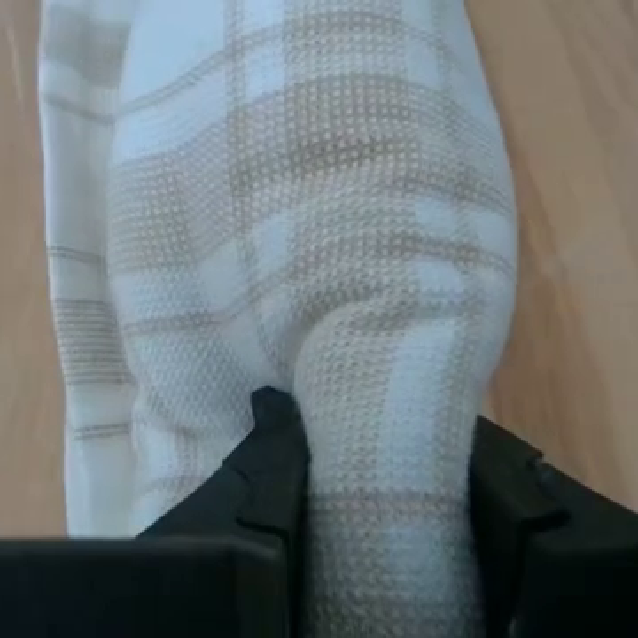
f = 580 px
Prompt: Please check if the fingers are aligned to the cloth at 279,192 within 3 cm.
Response: no

